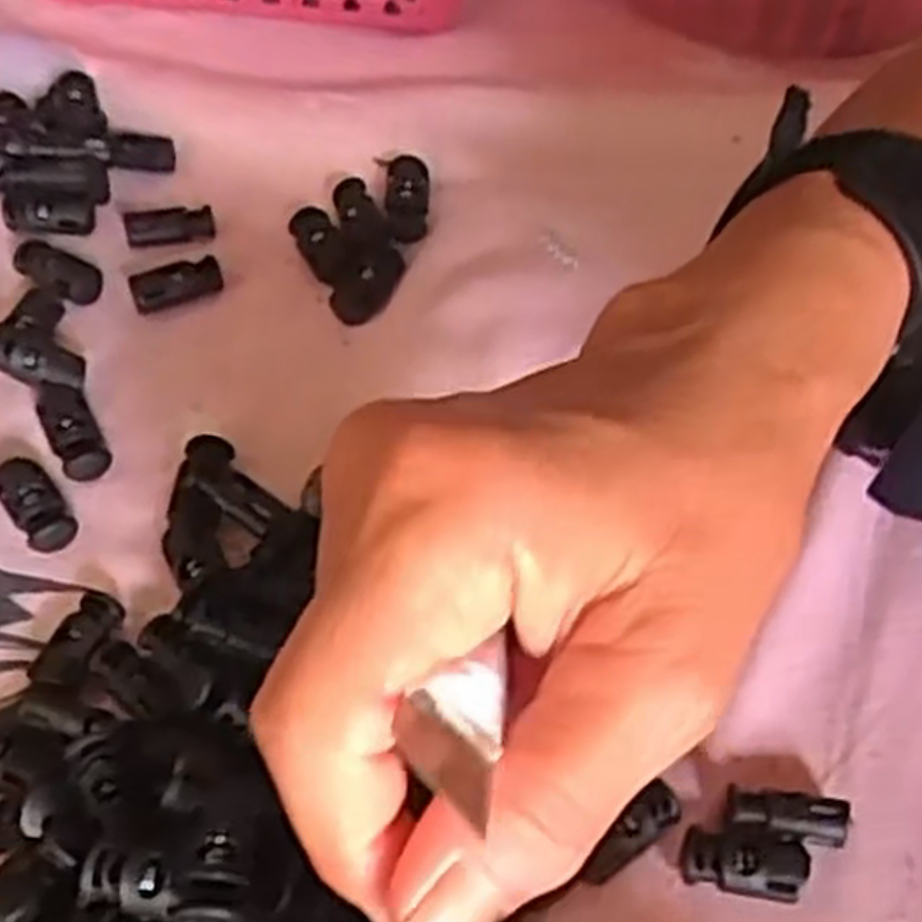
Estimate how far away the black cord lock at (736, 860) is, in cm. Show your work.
Edge pixels: (680, 849), (811, 873)
Physical span: about 2.9 cm
Apparent span = sqrt((811 - 680)^2 + (873 - 849)^2) = 133 px
Focal length: about 1240 px
Distance from the camera = focal length * physical span / apparent span = 1240 * 2.9 / 133 = 27.0 cm
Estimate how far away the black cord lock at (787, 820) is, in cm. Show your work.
Edge pixels: (724, 801), (850, 827)
Physical span: about 2.9 cm
Apparent span = sqrt((850 - 724)^2 + (827 - 801)^2) = 129 px
Distance from the camera = focal length * physical span / apparent span = 1240 * 2.9 / 129 = 27.9 cm
